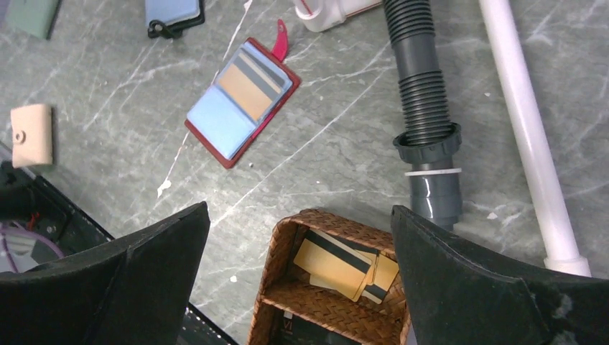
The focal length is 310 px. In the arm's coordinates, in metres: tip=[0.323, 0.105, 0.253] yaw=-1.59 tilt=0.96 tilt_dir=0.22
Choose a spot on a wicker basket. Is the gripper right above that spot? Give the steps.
Wicker basket: at (269, 287)
Spot straight below the gripper: (371, 196)
Offset right in the picture ≈ -0.108 m
Offset up in the picture ≈ -0.103 m
Picture right, in the arm's axes = (cos(yaw), sin(yaw)) = (cos(-1.59), sin(-1.59)) = (-0.019, -1.000)
Picture up, in the arm's axes = (-sin(yaw), cos(yaw)) = (1.000, -0.019)
Move = offset right · picture right + offset up · picture up = -0.108 · (-0.019, -1.000) + (-0.103) · (1.000, -0.019) = (-0.101, 0.110) m
Goal = tip + move = (0.323, 0.105) + (-0.101, 0.110) = (0.222, 0.215) m
Distance to move = √((-0.101)² + 0.110²) = 0.149 m
Lined up (within 0.02 m)? 0.149 ≥ 0.02, so no
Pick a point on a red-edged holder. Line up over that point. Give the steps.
Red-edged holder: at (241, 97)
Spot straight below the gripper: (371, 196)
Offset right in the picture ≈ -0.172 m
Offset up in the picture ≈ 0.134 m
Picture right, in the arm's axes = (cos(yaw), sin(yaw)) = (cos(-1.59), sin(-1.59)) = (-0.019, -1.000)
Picture up, in the arm's axes = (-sin(yaw), cos(yaw)) = (1.000, -0.019)
Move = offset right · picture right + offset up · picture up = -0.172 · (-0.019, -1.000) + 0.134 · (1.000, -0.019) = (0.137, 0.169) m
Goal = tip + move = (0.323, 0.105) + (0.137, 0.169) = (0.460, 0.274) m
Distance to move = √(0.137² + 0.169²) = 0.218 m
Lined up before moving (within 0.02 m)? 0.218 ≥ 0.02, so no
